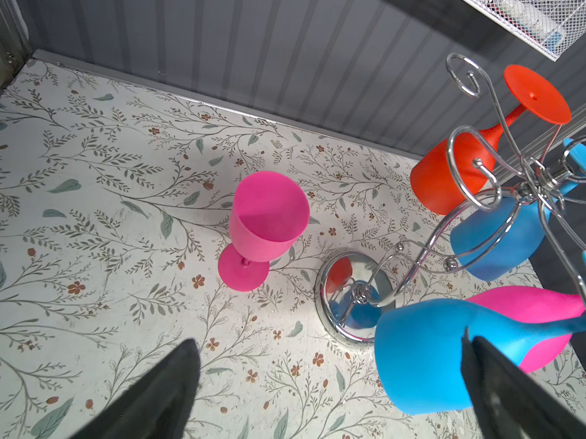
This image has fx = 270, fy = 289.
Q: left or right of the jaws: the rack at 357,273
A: I'd say right.
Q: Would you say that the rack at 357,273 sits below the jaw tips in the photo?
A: No.
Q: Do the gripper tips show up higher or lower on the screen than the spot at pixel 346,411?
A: In the photo, the gripper tips appear higher than the spot at pixel 346,411.
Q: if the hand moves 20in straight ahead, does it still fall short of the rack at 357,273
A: no
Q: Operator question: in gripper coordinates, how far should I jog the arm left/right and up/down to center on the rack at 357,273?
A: Shift 1.8in to the right and 9.2in down.
